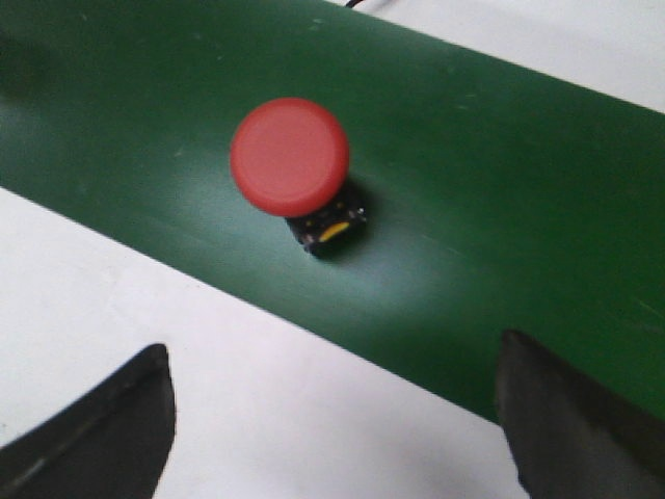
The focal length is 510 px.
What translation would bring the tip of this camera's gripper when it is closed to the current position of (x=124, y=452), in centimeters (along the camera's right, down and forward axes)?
(-3.9, 0.6, -2.5)

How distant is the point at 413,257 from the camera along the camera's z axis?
0.222 meters

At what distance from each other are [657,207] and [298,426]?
0.666 feet

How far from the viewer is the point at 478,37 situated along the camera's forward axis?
30.9 centimetres

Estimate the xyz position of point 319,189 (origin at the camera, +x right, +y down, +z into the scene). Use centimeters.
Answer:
(-0.3, -1.5, 16.1)

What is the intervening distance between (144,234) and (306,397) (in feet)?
0.408

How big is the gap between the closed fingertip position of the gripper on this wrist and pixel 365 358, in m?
0.103

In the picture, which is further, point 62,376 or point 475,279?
point 62,376

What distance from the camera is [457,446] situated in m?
0.269

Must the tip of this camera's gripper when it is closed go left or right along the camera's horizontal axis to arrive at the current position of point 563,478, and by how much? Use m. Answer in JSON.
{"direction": "right", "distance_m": 0.038}

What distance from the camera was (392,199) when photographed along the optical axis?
0.227 m

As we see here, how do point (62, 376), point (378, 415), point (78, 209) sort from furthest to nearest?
1. point (62, 376)
2. point (378, 415)
3. point (78, 209)

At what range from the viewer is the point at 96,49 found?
260 mm

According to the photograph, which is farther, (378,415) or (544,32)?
(544,32)

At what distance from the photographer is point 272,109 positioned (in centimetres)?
16.8

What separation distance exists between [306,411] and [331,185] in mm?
164

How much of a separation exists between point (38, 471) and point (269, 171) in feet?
0.362

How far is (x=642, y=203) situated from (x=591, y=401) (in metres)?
0.164

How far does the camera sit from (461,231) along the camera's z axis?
221 mm

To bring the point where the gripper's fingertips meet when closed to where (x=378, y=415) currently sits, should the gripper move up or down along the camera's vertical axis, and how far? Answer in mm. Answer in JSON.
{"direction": "down", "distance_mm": 64}

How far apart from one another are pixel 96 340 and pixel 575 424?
0.922 feet

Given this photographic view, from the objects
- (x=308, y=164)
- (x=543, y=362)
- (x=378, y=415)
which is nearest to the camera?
(x=543, y=362)

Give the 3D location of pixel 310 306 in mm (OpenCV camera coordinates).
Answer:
(-8, 30, 223)

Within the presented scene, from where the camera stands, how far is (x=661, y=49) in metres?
0.295

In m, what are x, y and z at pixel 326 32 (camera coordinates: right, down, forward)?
(-0.001, -0.097, 0.244)

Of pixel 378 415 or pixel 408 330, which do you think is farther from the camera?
pixel 378 415

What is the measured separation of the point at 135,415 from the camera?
9.6 cm
